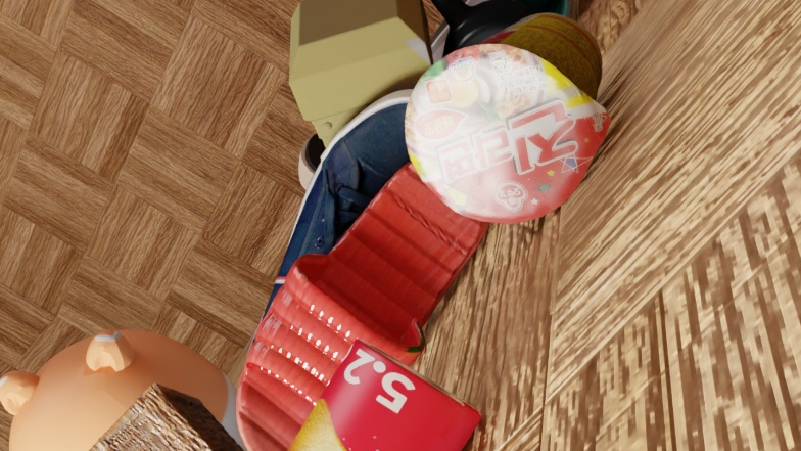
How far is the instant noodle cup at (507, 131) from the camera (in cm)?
53.3
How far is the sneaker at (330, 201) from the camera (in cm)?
69.4
